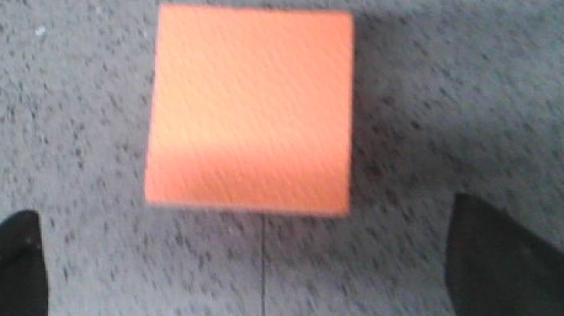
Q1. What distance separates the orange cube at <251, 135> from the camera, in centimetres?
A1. 18.0 cm.

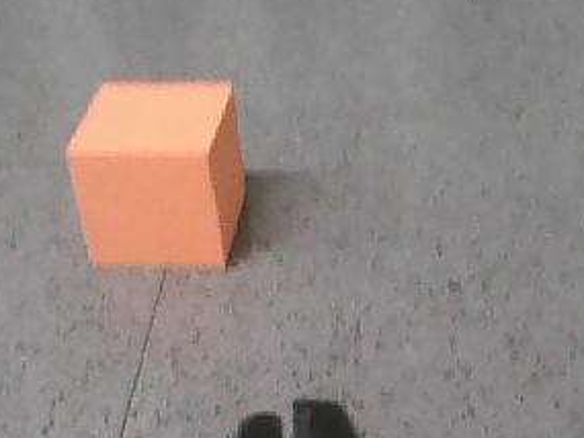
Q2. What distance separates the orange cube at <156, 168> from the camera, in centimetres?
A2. 41.2 cm.

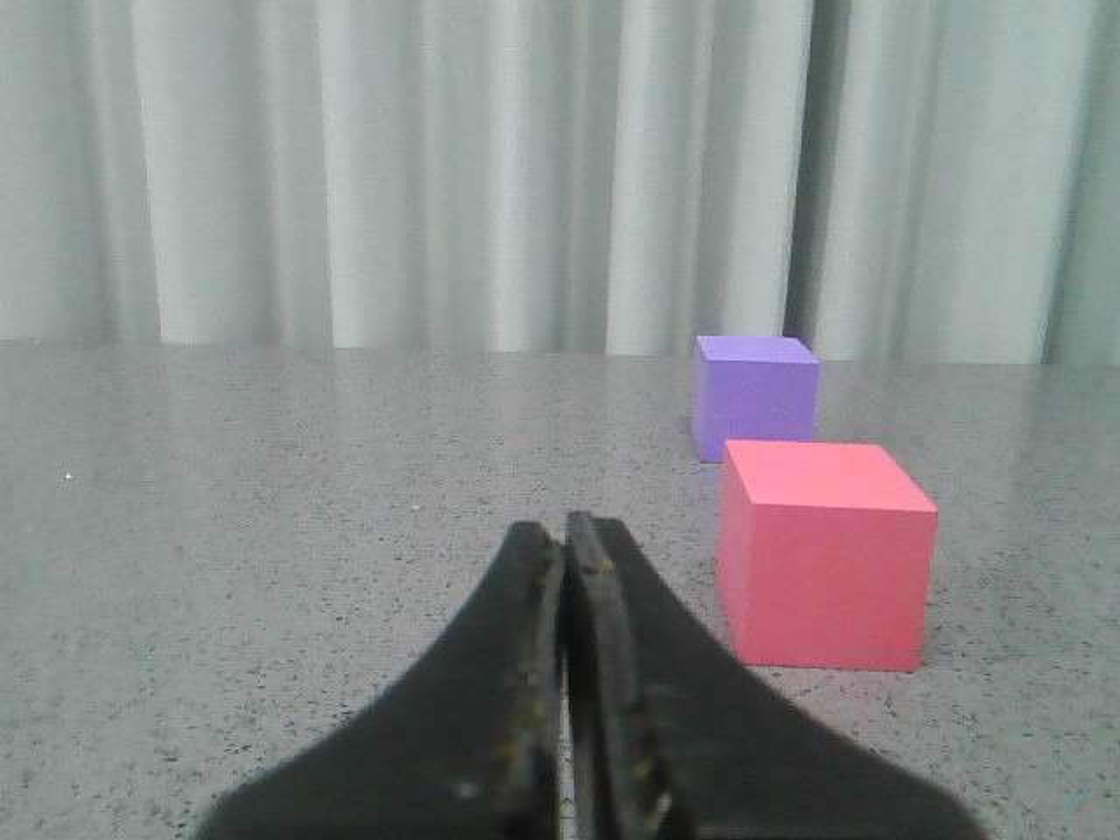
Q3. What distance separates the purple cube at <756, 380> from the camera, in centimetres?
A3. 46.8 cm.

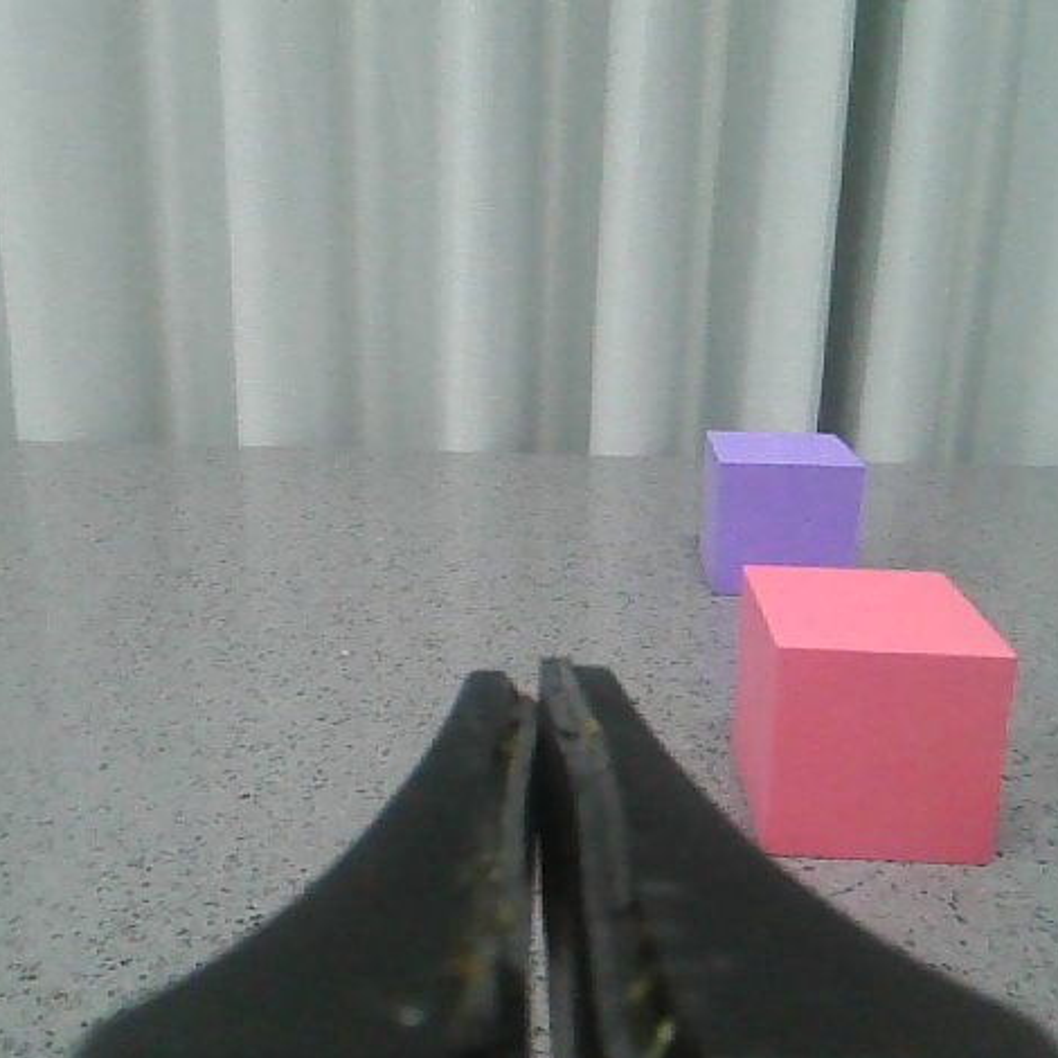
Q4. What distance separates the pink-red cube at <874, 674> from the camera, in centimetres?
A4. 28.0 cm.

